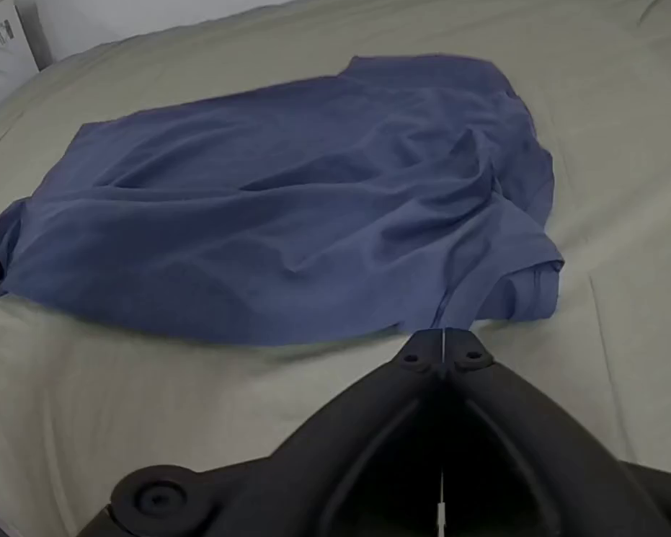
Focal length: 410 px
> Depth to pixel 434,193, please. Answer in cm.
approximately 27.6 cm
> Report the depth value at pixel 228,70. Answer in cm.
approximately 61.6 cm
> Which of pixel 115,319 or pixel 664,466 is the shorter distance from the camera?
pixel 664,466
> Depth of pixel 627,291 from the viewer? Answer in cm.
approximately 22.0 cm
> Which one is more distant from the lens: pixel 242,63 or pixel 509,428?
pixel 242,63
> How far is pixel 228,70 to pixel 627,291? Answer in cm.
approximately 64.0 cm
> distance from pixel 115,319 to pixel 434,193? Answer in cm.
approximately 26.7 cm
